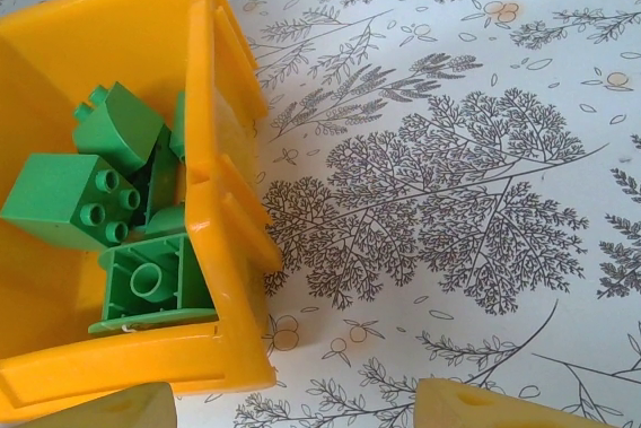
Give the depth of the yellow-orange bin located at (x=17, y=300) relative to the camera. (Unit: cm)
about 18.6 centimeters

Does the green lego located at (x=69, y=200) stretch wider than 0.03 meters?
yes

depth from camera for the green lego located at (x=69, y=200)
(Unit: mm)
about 174 millimeters

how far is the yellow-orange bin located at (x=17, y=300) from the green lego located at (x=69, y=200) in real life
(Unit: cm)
about 5.3 centimeters

